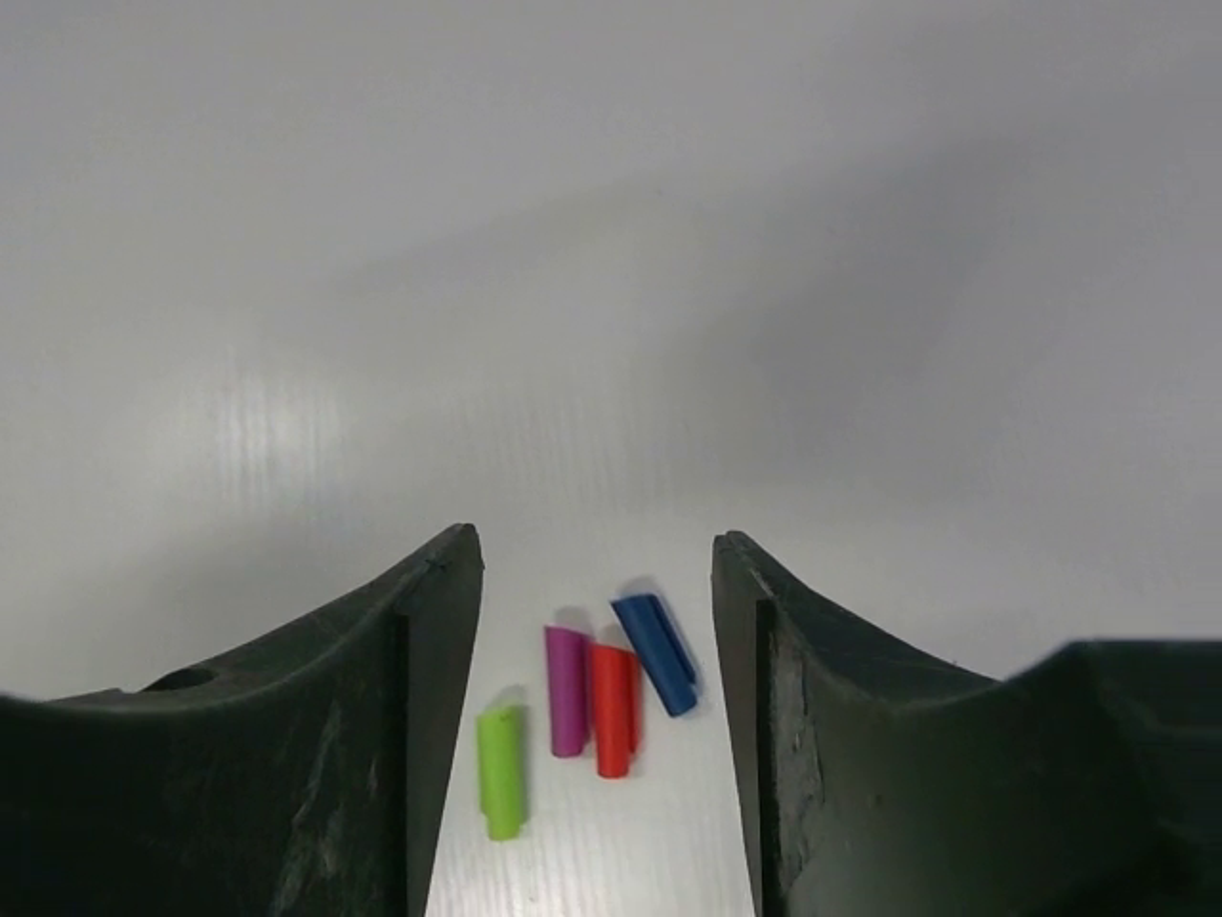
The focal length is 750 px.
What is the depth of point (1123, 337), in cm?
23.9
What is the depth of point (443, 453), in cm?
26.6
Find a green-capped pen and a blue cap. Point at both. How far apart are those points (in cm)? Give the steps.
Green-capped pen: pixel (499, 726), depth: about 24.4 cm
Blue cap: pixel (642, 616), depth: about 24.4 cm
Offset in the image plane: about 5.9 cm
Depth offset = 24.4 - 24.4 = 0.0 cm
Straight-line distance = sqrt(offset in the image plane^2 + depth offset^2) = sqrt(5.9^2 + 0.0^2) = 5.9 cm
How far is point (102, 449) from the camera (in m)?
0.285
